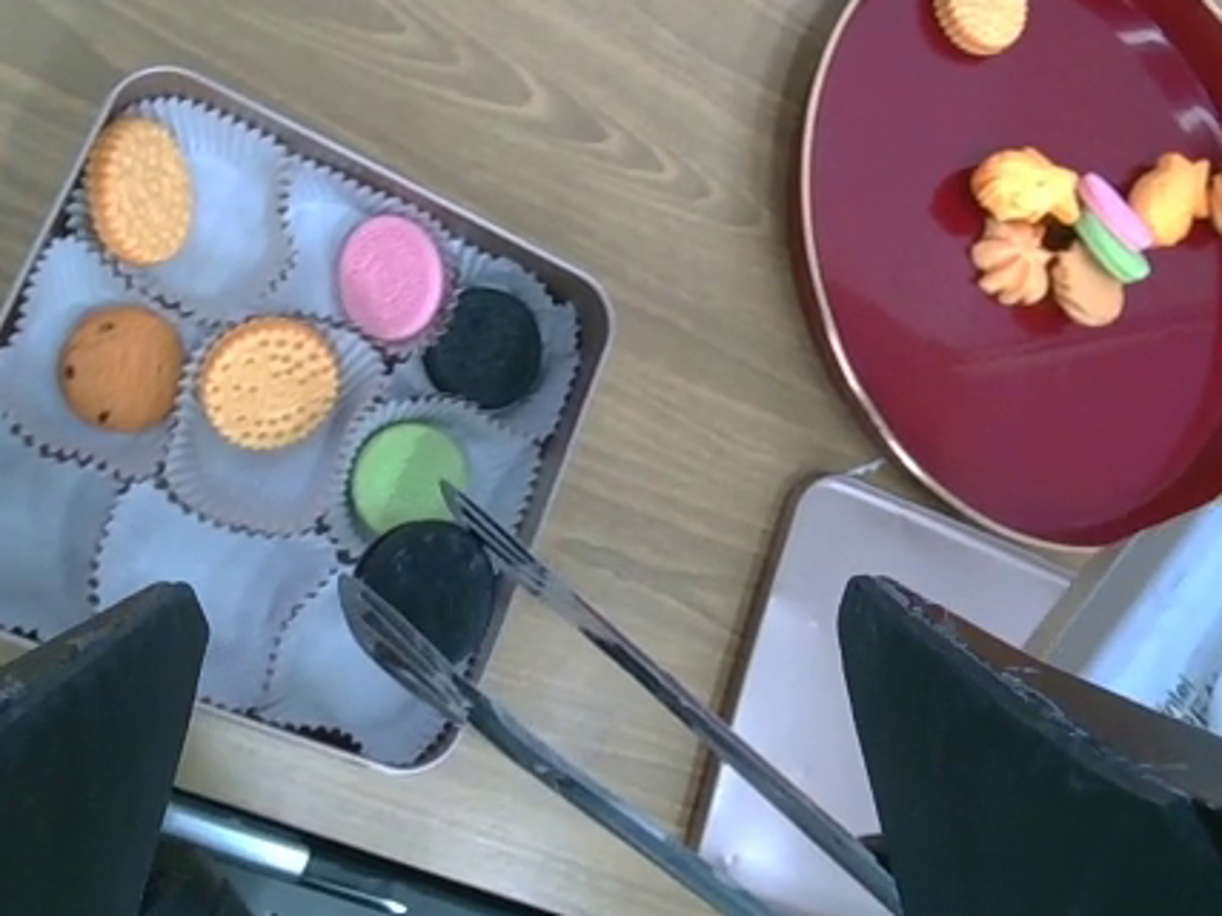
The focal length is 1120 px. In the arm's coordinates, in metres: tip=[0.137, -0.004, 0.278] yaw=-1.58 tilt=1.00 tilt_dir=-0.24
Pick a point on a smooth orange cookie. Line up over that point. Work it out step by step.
Smooth orange cookie: at (270, 382)
Going straight down, the gripper lands at: (288, 580)
Offset right in the image ≈ -0.008 m
Offset up in the image ≈ 0.067 m
Image right, in the arm's axes = (cos(yaw), sin(yaw)) = (cos(-1.58), sin(-1.58)) = (-0.009, -1.000)
Image up, in the arm's axes = (-sin(yaw), cos(yaw)) = (1.000, -0.009)
Move = offset right × image right + offset up × image up = -0.008 × (-0.009, -1.000) + 0.067 × (1.000, -0.009) = (0.067, 0.007) m
New position = tip + move = (0.137, -0.004) + (0.067, 0.007) = (0.204, 0.003) m
Length of the move = √(0.067² + 0.007²) = 0.067 m
Lined up before moving (within 0.02 m)? 0.067 ≥ 0.02, so no
